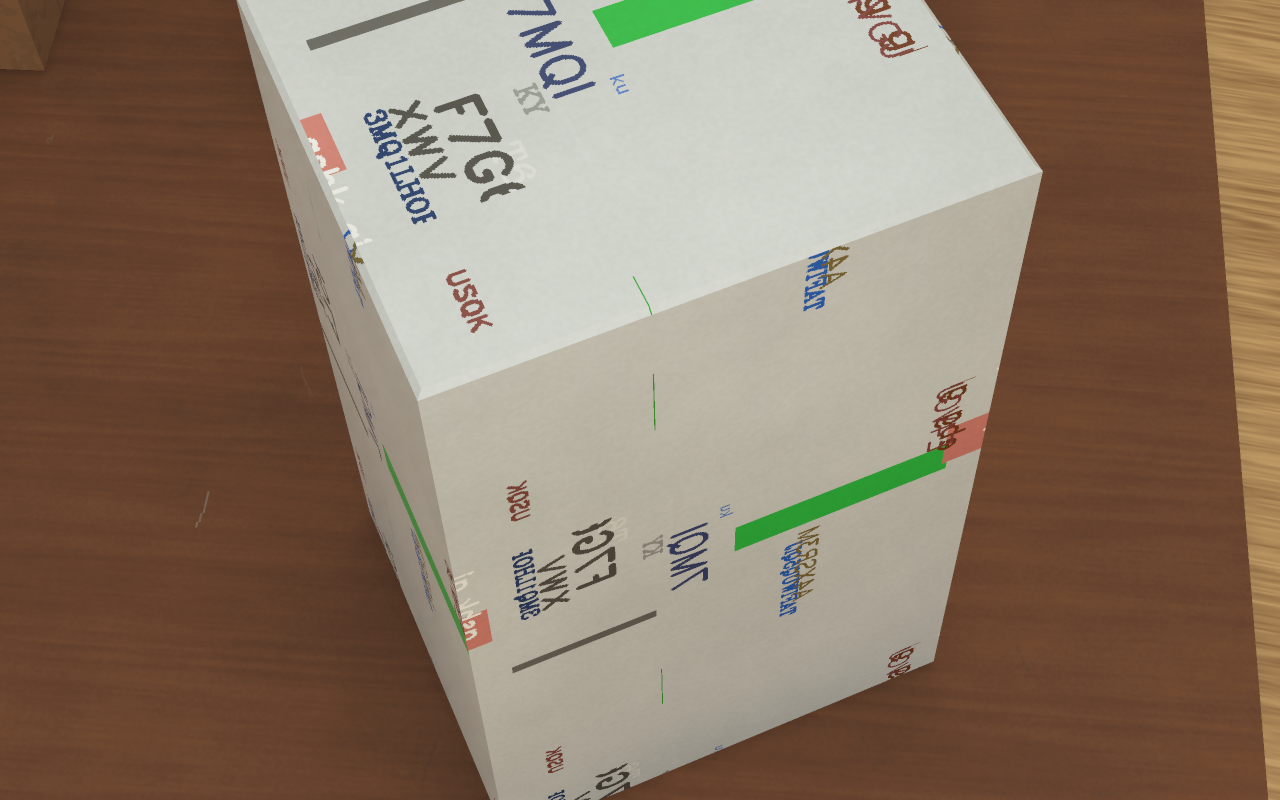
> Give me the depth of point [722, 382].
25.1cm
> whats closer to the camera point [746, 674] or point [933, 364]
Point [933, 364]
> How far does the camera sit from point [654, 329]?
23.5cm
> Please report the distance between the lens and point [709, 745].
34.1cm
> What distance separates point [933, 54] from the camera?
25.2cm
> i need the depth for point [529, 447]
24.4cm
> Can you measure point [746, 674] to point [654, 329]?
10.3cm
